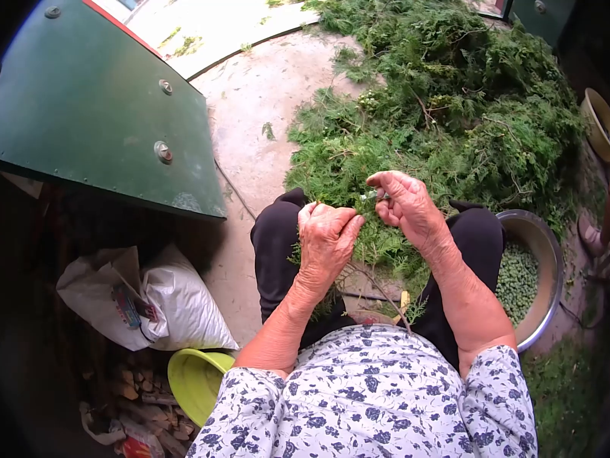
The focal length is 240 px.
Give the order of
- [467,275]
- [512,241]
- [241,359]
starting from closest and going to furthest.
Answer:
[467,275], [241,359], [512,241]

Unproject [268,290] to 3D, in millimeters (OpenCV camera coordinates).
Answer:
(-62, 104, 387)

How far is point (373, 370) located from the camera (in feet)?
0.798

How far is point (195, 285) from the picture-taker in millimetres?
822

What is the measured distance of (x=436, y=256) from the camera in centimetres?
27.4

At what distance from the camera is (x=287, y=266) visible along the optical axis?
1.233 ft

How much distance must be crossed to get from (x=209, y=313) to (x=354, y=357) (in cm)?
71.5

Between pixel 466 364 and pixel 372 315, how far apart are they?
0.265 meters

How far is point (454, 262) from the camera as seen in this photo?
256mm

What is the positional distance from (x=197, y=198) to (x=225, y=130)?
0.455 m

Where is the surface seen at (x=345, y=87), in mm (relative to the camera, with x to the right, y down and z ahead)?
(164, -599, 852)

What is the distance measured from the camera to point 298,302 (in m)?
0.297

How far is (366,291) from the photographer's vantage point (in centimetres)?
76.0

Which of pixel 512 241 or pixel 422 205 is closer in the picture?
pixel 422 205

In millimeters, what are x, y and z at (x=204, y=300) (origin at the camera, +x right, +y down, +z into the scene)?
(-394, 278, 829)

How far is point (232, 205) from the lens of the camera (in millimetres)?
947

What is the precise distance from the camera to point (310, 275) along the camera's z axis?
0.958ft

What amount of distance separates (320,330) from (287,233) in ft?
0.593

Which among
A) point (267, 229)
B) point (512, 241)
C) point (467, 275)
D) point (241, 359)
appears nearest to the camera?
point (467, 275)

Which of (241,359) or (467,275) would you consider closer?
(467,275)

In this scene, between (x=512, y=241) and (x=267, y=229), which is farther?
(x=512, y=241)

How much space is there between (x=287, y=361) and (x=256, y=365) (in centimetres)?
4.5

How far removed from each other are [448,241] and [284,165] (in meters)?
0.751
